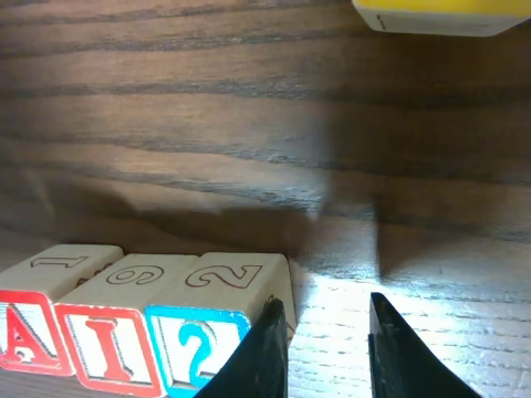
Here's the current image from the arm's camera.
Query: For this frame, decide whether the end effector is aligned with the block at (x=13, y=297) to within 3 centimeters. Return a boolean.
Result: false
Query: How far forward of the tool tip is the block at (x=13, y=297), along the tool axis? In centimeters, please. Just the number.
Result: 0.8
